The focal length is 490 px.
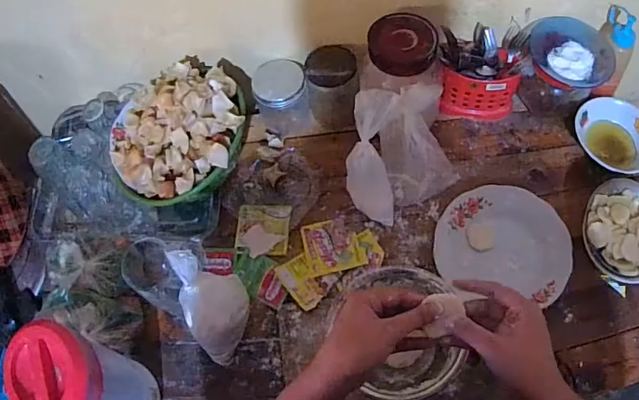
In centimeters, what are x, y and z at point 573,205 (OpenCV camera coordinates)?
(42.6, 2.0, 74.2)

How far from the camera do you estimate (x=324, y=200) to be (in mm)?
792

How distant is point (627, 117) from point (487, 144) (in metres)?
0.275

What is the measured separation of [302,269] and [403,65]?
33.5 centimetres

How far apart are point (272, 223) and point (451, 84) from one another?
0.374 metres

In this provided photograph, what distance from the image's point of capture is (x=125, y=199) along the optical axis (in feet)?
2.621

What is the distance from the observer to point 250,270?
74.4 cm

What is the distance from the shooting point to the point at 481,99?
776 mm

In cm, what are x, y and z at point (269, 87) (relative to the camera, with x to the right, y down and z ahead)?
(-8.2, -17.9, 76.8)

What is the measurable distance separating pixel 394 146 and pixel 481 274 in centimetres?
24.5

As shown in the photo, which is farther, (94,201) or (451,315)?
(94,201)

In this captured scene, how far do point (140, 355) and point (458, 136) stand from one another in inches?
25.47

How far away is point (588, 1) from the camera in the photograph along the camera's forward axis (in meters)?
0.678

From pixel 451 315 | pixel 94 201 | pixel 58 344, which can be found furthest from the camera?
pixel 94 201

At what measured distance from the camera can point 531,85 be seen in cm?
75.6

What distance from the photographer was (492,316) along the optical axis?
17.13 inches

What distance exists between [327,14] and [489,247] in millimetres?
434

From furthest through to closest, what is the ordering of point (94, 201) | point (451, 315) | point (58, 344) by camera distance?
point (94, 201), point (58, 344), point (451, 315)

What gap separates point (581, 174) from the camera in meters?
0.752

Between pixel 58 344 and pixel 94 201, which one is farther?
pixel 94 201

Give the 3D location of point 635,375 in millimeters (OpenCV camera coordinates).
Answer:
(457, 287, 587)

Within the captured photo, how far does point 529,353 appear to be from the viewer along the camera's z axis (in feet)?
1.261
